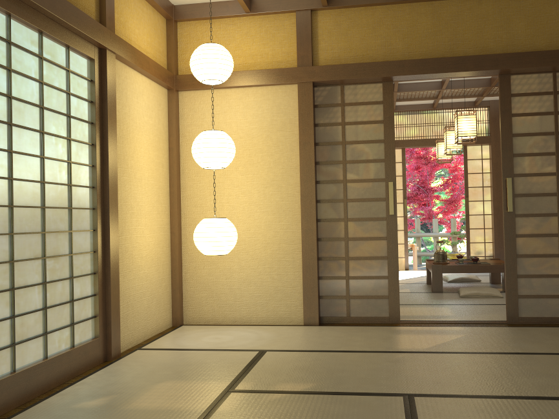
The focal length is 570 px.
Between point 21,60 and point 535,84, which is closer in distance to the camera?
point 21,60

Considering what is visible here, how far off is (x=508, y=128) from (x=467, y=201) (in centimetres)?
532

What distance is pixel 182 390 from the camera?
3291 mm

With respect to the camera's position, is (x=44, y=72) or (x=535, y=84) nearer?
(x=44, y=72)

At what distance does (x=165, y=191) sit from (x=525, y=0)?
143 inches

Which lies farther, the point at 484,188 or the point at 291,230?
the point at 484,188

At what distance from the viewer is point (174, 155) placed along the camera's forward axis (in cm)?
541

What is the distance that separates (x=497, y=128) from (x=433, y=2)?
5493 mm

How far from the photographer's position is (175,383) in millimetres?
3441

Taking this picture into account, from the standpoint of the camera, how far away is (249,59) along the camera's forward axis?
540 centimetres

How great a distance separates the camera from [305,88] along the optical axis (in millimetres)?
5248

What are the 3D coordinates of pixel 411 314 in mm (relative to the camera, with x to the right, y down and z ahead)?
(1303, 1034, 5643)

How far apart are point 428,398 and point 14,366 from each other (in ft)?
7.28

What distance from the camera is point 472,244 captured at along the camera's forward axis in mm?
10248

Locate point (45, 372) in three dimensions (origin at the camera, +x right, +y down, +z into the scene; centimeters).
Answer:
(-136, 95, 336)

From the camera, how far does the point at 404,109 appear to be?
10295 millimetres

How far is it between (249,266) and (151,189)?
115cm

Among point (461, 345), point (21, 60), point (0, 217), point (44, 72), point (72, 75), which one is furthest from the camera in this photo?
point (461, 345)

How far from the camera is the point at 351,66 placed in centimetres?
516

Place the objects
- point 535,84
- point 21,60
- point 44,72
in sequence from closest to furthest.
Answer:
point 21,60
point 44,72
point 535,84

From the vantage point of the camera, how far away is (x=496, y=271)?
7066 mm

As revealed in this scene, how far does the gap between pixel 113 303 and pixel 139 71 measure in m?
1.92

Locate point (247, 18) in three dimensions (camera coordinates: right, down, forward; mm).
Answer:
(-304, -1806, 5409)
